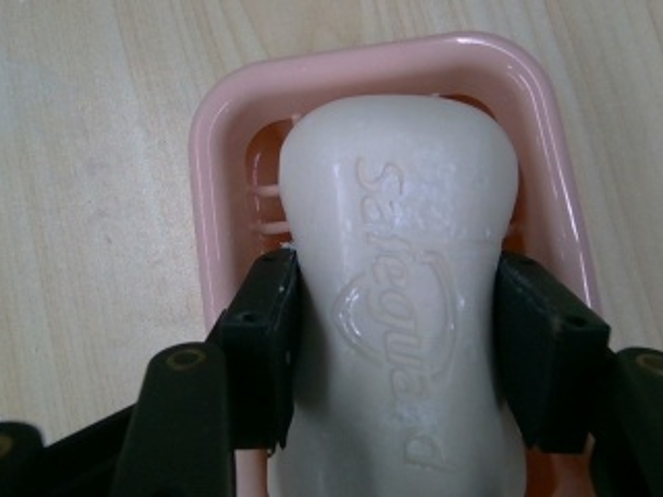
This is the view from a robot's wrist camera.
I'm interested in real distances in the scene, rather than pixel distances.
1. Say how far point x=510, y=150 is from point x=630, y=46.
8.5 cm
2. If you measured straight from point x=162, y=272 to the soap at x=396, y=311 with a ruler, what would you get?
8.7 cm
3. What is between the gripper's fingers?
A white bar of soap is between the gripper's fingers.
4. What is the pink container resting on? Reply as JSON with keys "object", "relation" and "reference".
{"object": "pink container", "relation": "on", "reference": "light wood-grain surface"}
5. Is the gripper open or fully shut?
Partly open
